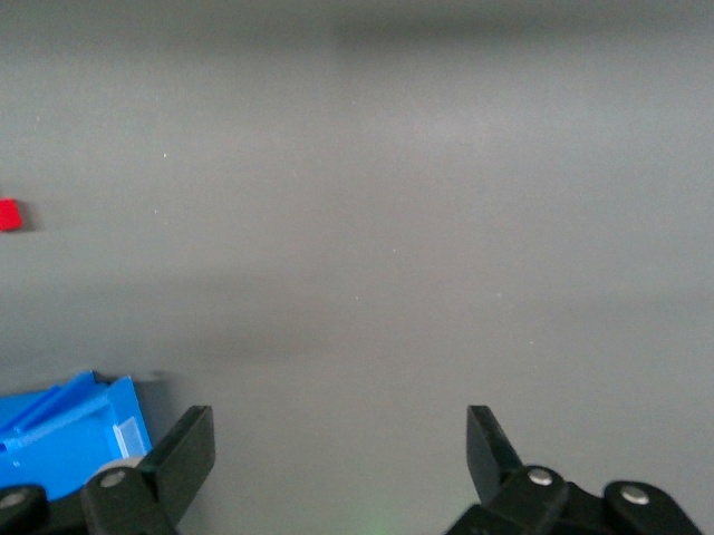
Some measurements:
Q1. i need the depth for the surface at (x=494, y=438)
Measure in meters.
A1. Approx. 0.124 meters

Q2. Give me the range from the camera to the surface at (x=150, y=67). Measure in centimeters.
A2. Approx. 48.8 centimeters

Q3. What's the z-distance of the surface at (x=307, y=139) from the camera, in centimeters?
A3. Approx. 51.5 centimeters

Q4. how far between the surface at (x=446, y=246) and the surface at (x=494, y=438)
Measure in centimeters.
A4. Approx. 44.3 centimeters

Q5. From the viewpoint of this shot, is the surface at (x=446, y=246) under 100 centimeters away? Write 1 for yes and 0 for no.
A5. 1

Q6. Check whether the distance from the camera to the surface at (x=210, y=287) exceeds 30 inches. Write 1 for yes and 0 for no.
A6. 0

